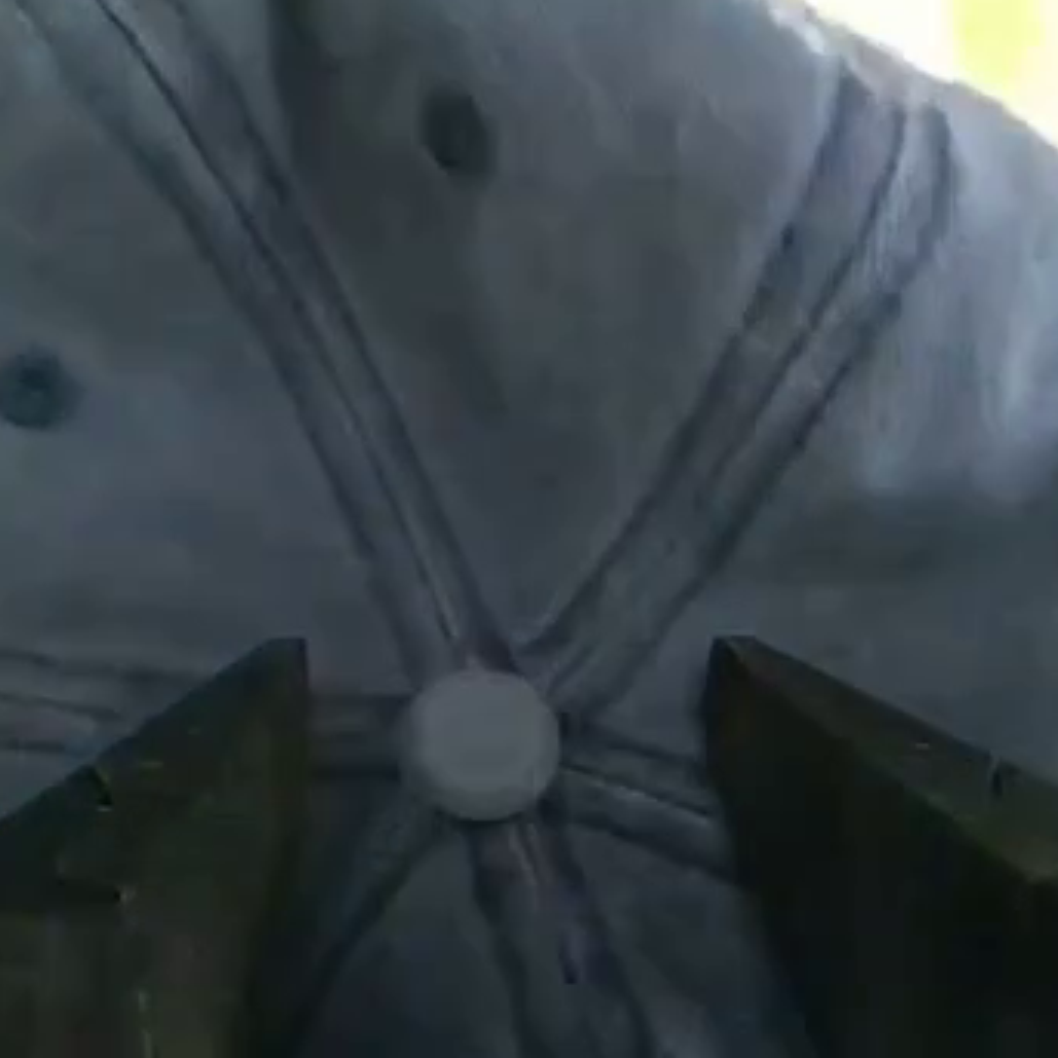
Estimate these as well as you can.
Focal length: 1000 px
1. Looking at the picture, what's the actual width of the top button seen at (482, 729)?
1.5 cm.
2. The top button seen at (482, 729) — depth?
9.7 cm.
